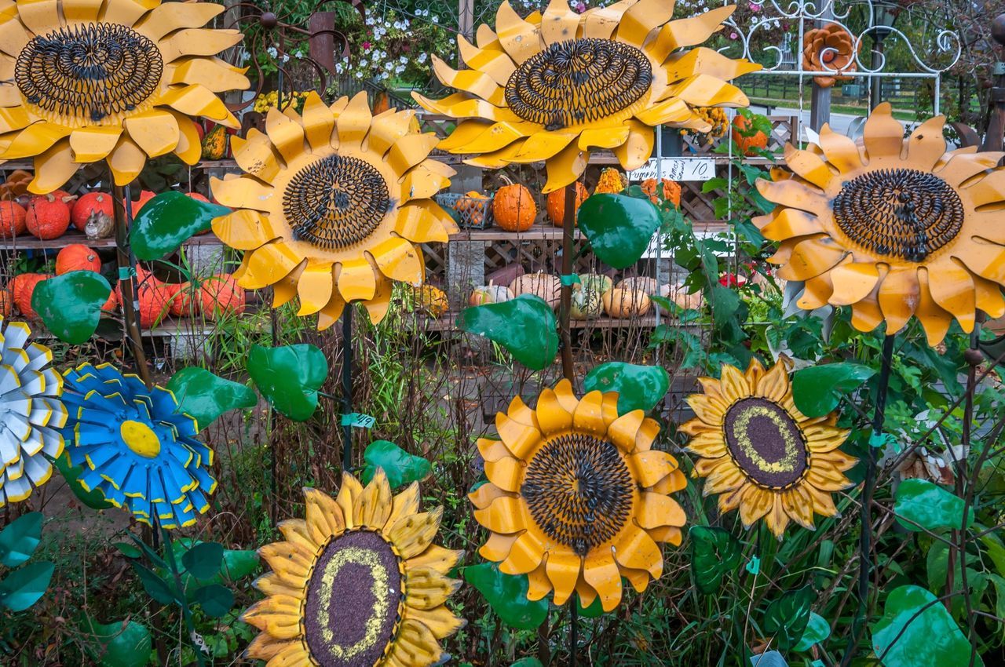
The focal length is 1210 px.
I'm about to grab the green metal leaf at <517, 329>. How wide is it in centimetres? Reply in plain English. Side to side, the width of the green metal leaf at <517, 329> is about 11 cm.
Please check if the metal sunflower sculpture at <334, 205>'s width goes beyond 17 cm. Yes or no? Yes
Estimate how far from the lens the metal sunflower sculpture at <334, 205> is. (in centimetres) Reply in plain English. Along the camera's viewing axis, the metal sunflower sculpture at <334, 205> is 216 cm out.
